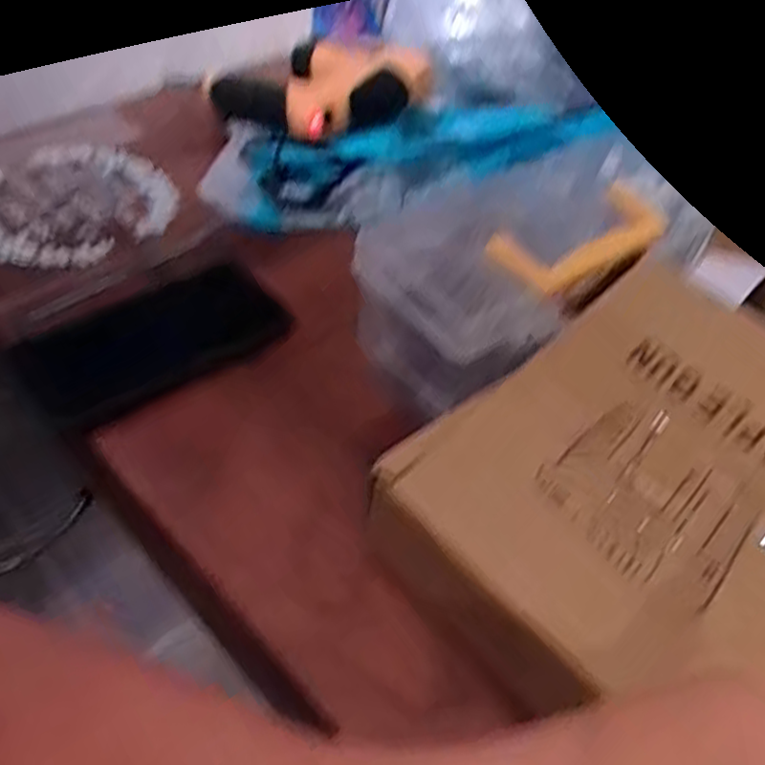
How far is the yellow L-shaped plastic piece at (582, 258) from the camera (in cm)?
41.4
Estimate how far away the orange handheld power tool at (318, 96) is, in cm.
66.9
